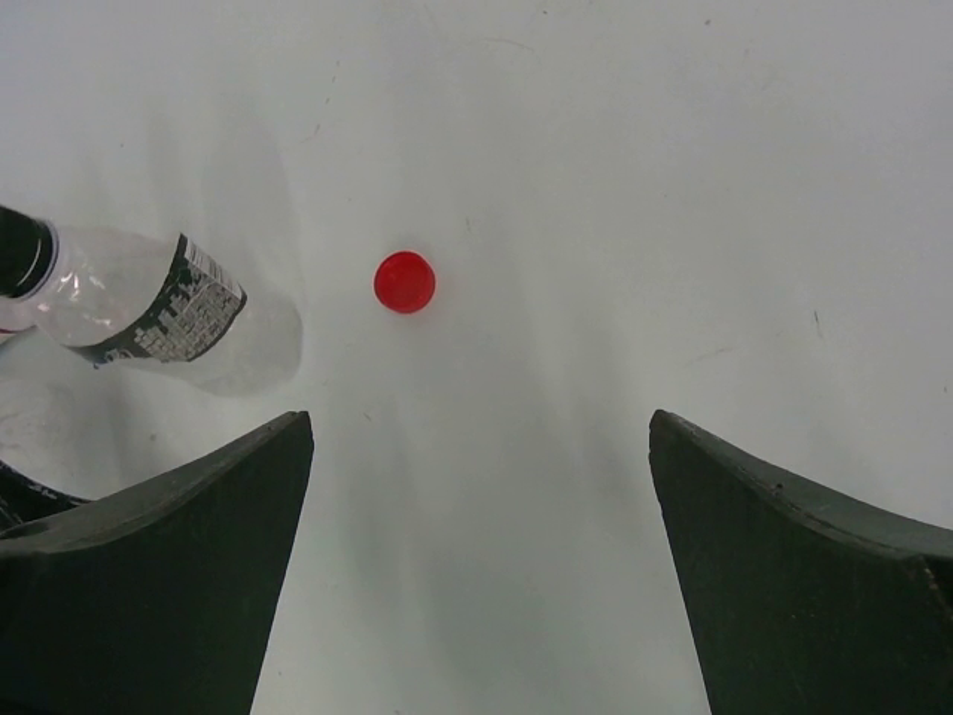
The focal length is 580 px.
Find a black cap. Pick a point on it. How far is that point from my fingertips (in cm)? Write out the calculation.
Where the fingertips would meet: pixel (478, 427), depth: about 14.9 cm
Black cap: pixel (27, 242), depth: about 19.8 cm
Forward = object depth - fingertip depth = 19.8 - 14.9 = 4.9 cm
Right of the fingertips: about -15.6 cm
Down from the fingertips: about -5.8 cm
Straight-line distance = sqrt(forward^2 + right^2 + down^2) = sqrt(4.9^2 + (-15.6)^2 + (-5.8)^2) = 17.3 cm
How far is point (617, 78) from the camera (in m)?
0.303
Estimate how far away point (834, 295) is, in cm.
25.1
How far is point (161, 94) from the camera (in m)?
0.405
